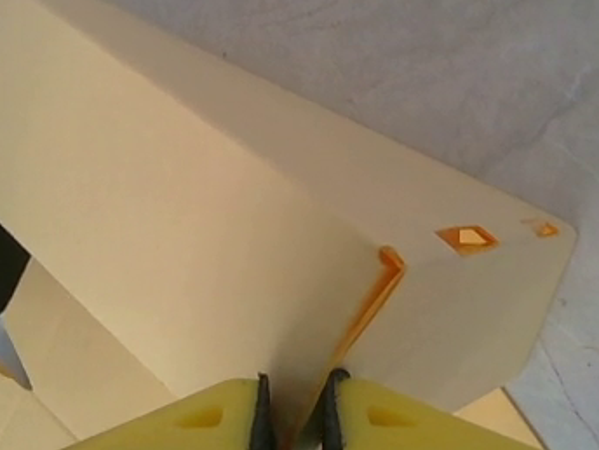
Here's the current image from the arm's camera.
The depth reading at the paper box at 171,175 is 0.107 meters.
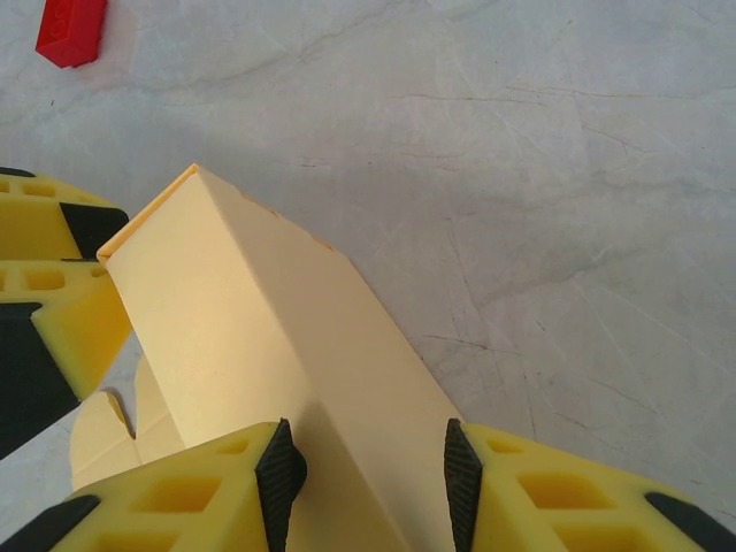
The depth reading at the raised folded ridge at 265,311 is 0.106 meters.
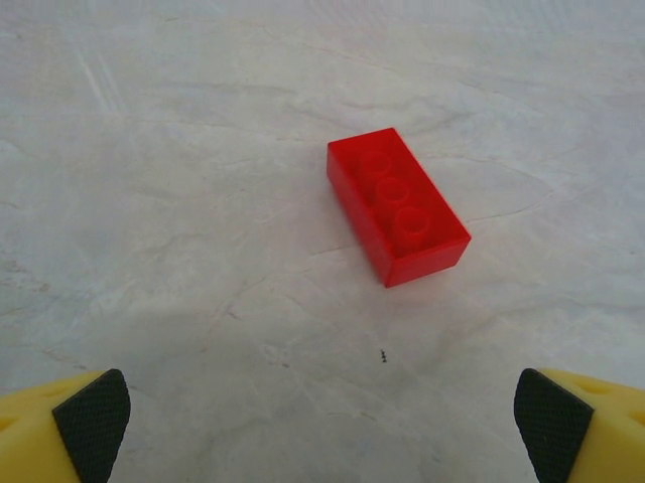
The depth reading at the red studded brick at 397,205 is 0.146 meters.
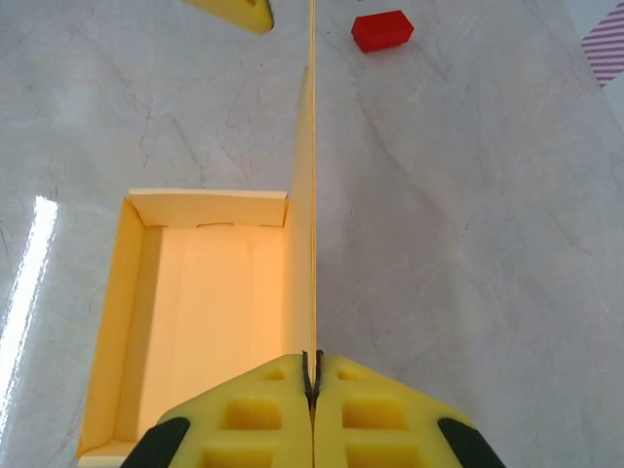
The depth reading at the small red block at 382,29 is 0.418 meters.
